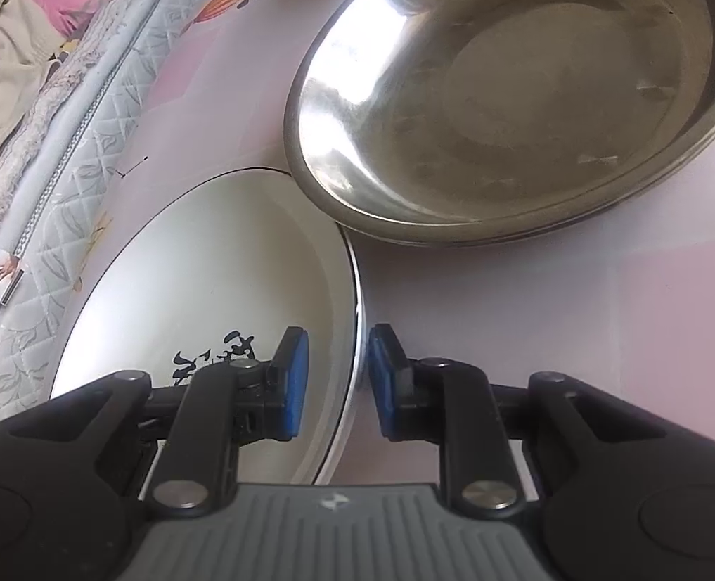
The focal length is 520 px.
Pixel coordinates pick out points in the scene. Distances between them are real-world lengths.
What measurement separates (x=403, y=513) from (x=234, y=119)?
1.014ft

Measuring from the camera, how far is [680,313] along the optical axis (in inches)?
4.92

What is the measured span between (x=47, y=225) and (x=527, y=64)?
2.046ft

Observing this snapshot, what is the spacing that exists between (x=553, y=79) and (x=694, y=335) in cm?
11.5

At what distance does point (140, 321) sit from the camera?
21.4cm

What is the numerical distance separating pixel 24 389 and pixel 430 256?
57.6 centimetres

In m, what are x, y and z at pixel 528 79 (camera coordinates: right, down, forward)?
(0.070, -0.082, 0.191)

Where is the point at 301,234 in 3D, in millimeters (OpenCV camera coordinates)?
(-19, -20, 183)

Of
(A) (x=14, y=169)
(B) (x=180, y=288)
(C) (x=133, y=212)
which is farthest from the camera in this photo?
(A) (x=14, y=169)

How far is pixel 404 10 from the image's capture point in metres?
0.231

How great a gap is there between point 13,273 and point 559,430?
0.621 m

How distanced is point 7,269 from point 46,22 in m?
0.611

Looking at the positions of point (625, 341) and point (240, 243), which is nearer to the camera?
point (625, 341)

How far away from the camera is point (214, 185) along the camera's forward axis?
0.669ft

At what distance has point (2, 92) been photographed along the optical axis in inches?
30.88

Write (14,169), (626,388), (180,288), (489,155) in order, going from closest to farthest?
(626,388)
(489,155)
(180,288)
(14,169)

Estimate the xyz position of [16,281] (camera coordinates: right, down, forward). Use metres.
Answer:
(-0.404, 0.002, 0.533)

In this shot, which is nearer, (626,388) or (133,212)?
(626,388)

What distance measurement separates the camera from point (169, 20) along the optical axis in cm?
81.7

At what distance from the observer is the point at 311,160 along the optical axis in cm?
19.1

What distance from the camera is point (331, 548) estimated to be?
0.052m

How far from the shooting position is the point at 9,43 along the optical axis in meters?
0.789

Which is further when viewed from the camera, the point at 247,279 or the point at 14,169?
the point at 14,169
